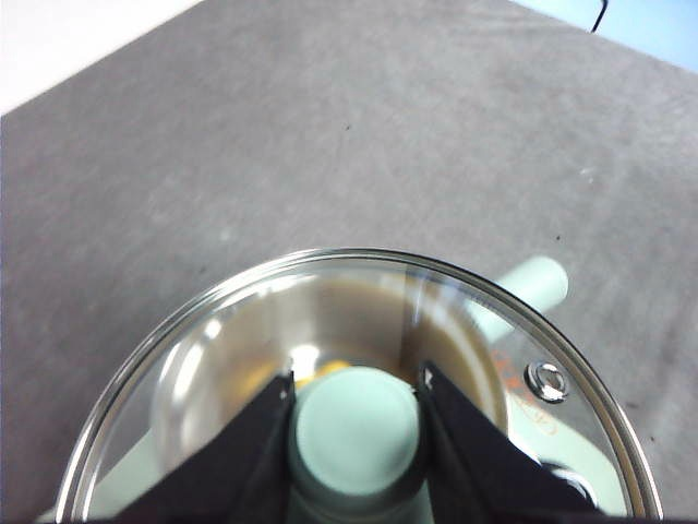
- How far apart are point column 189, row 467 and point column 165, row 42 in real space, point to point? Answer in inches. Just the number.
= 24.7
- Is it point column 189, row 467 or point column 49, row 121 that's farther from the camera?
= point column 49, row 121
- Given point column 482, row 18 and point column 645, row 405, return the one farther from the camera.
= point column 482, row 18
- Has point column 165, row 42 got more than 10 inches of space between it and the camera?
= Yes
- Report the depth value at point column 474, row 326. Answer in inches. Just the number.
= 6.3
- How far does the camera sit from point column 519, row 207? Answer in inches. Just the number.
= 19.1
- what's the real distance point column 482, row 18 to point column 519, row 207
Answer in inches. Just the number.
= 13.5
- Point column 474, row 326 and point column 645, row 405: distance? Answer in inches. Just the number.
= 11.6
